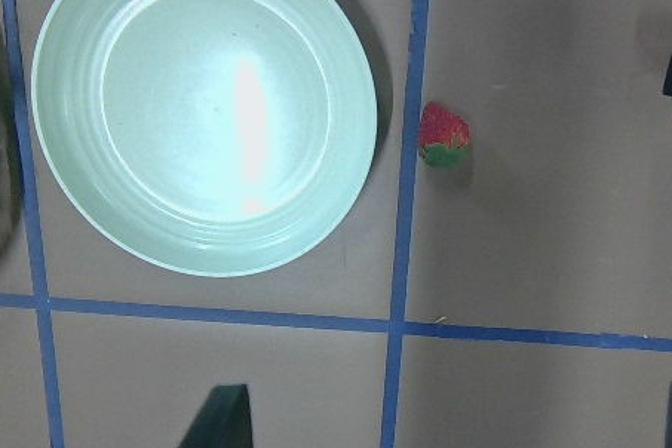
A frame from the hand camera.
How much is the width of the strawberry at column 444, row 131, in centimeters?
2.9 centimeters
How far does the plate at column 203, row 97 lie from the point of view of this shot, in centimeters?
41.0 centimeters
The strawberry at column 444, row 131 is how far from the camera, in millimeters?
393 millimeters
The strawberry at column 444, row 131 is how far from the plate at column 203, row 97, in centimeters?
14.4 centimeters
